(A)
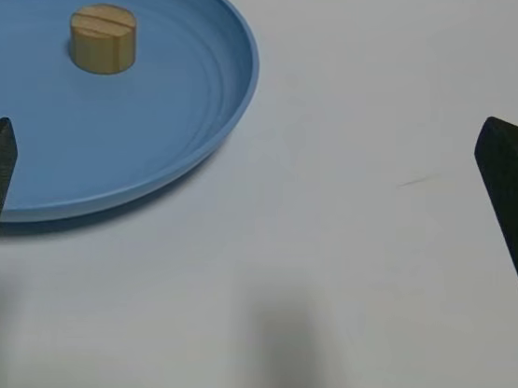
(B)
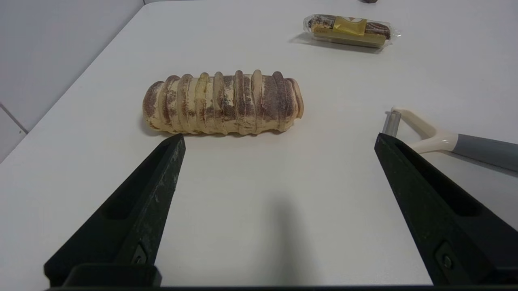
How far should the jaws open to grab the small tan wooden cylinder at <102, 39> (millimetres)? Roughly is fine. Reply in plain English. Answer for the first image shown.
It's about 31 millimeters across.
